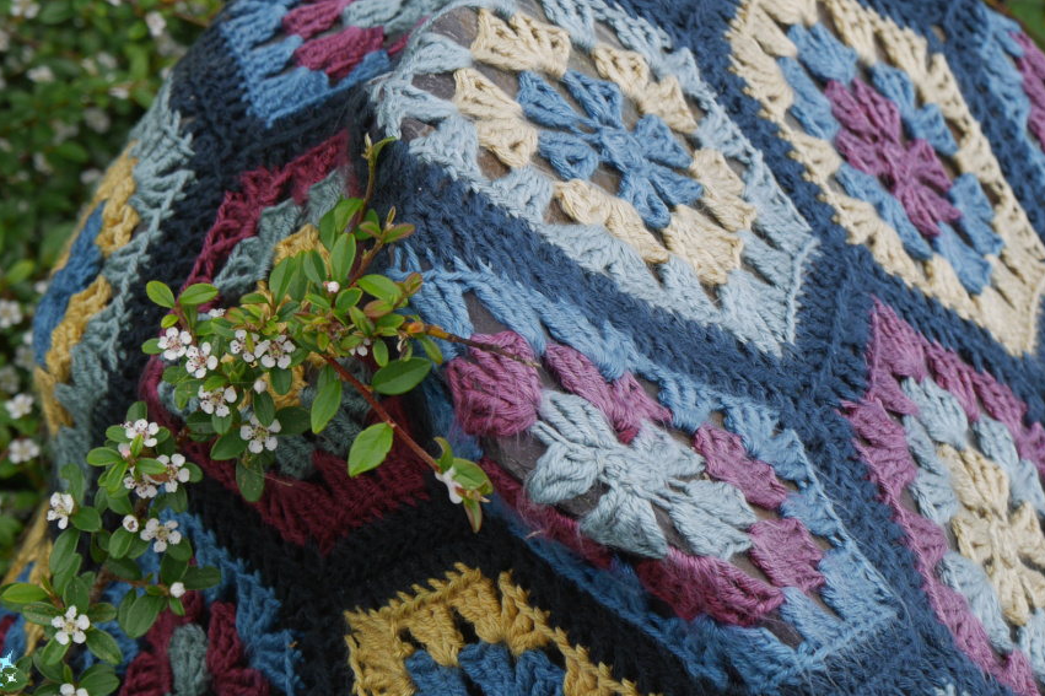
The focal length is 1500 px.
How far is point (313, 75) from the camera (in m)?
0.45
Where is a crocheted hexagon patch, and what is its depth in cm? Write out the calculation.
Location: (604, 151)
Edges: (435, 26), (797, 293)
Apparent span = sqrt((797 - 435)**2 + (293 - 26)**2) = 450 px
Physical span ~ 12.5 cm
Depth = focal length * physical span / apparent span = 1500 * 12.5 / 450 = 41.7 cm
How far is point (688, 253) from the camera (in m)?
0.42
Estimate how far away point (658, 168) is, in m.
0.42
